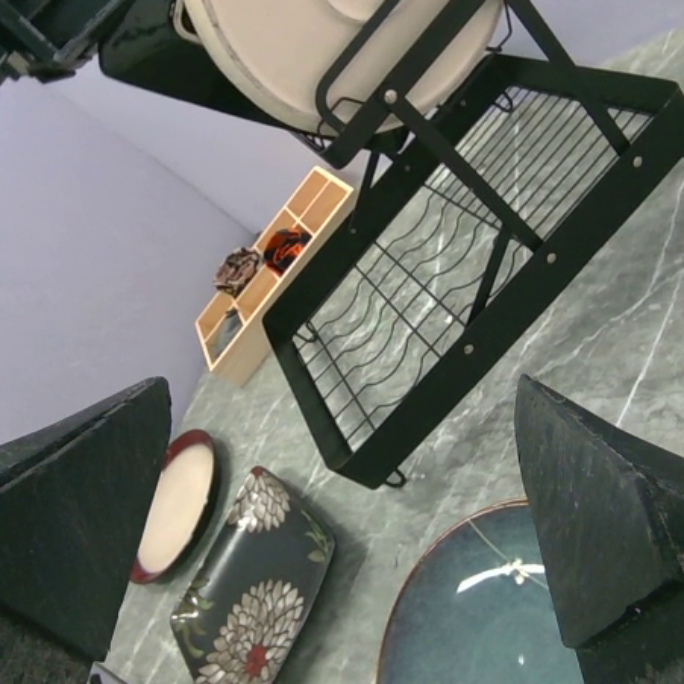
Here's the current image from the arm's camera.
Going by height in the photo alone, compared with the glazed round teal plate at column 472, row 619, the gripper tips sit higher.
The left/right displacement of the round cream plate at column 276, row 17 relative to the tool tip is 4 cm left.
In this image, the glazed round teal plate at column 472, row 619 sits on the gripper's right.
